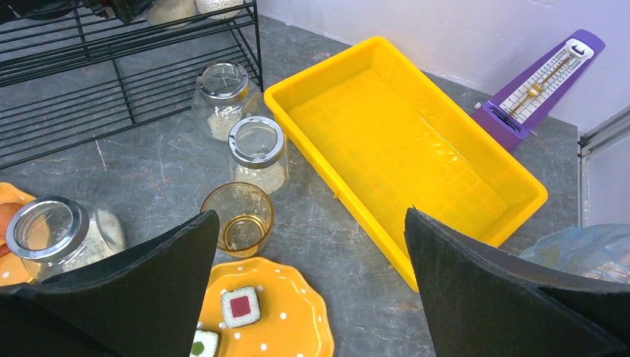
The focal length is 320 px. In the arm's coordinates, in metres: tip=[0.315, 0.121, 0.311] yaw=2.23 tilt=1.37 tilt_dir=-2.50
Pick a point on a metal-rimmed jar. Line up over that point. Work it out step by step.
Metal-rimmed jar: pixel (256, 139)
Going straight down, the gripper lands at: (291, 299)
Gap right in the image: about -0.052 m
Gap up in the image: about 0.174 m
Image right, in the arm's axes = (cos(yaw), sin(yaw)) = (cos(2.23), sin(2.23)) = (-0.612, 0.790)
Image up, in the arm's axes = (-sin(yaw), cos(yaw)) = (-0.790, -0.612)
Move = gap right * image right + gap up * image up = -0.052 * (-0.612, 0.790) + 0.174 * (-0.790, -0.612) = (-0.106, -0.148) m
New position = tip + move = (0.315, 0.121) + (-0.106, -0.148) = (0.209, -0.027) m
Distance to move = sqrt((-0.106)^2 + (-0.148)^2) = 0.182 m
Lined up before the move (within 0.02 m)? 0.182 >= 0.02, so no
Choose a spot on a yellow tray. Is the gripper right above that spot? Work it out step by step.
Yellow tray: pixel (401, 154)
Going straight down, the gripper lands at: (291, 299)
Gap right in the image: about 0.172 m
Gap up in the image: about 0.226 m
Image right, in the arm's axes = (cos(yaw), sin(yaw)) = (cos(2.23), sin(2.23)) = (-0.612, 0.790)
Image up, in the arm's axes = (-sin(yaw), cos(yaw)) = (-0.790, -0.612)
Move = gap right * image right + gap up * image up = 0.172 * (-0.612, 0.790) + 0.226 * (-0.790, -0.612) = (-0.284, -0.002) m
New position = tip + move = (0.315, 0.121) + (-0.284, -0.002) = (0.031, 0.119) m
Distance to move = sqrt((-0.284)^2 + (-0.002)^2) = 0.284 m
Lined up (within 0.02 m)? 0.284 >= 0.02, so no
